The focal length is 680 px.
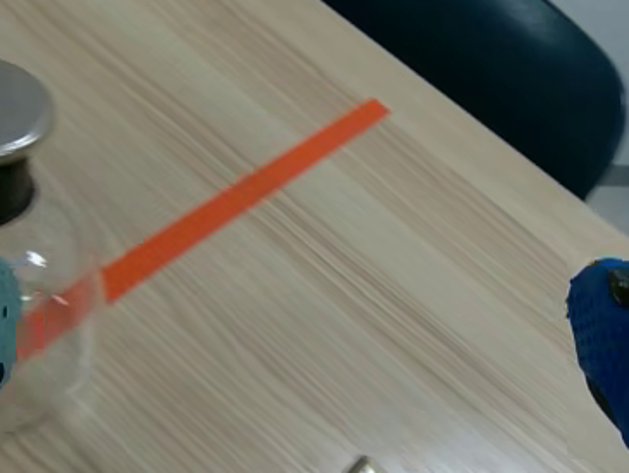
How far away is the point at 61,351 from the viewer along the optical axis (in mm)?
281

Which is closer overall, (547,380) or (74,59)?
(547,380)

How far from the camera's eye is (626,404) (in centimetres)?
9.6

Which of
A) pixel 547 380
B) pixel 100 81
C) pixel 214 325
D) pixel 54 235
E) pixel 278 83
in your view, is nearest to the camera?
pixel 54 235

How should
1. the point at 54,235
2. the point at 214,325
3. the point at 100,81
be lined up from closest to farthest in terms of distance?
the point at 54,235 → the point at 214,325 → the point at 100,81

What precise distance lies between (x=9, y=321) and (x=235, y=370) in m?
0.25

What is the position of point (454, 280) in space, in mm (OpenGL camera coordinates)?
(92, -29, -438)

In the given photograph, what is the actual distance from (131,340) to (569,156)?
37.9 cm

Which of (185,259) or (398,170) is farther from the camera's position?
(398,170)

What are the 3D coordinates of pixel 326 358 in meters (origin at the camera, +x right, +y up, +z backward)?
(0.007, -0.068, -0.375)

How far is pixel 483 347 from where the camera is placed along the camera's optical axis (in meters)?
0.41

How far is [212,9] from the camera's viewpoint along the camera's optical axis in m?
0.55

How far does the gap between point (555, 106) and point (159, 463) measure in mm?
419

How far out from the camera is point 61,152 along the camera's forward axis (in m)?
0.41

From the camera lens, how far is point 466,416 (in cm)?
37.5

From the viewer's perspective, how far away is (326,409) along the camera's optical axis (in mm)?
356

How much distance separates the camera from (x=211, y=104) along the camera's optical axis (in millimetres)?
479

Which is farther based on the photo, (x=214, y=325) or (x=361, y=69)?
(x=361, y=69)

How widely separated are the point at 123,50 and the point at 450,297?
0.29 metres

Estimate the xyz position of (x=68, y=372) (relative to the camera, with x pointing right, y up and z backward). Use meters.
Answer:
(-0.108, -0.060, -0.300)

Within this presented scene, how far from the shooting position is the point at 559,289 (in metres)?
0.46

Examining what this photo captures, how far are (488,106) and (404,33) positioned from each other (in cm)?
10.2

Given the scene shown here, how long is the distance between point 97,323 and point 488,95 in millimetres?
383
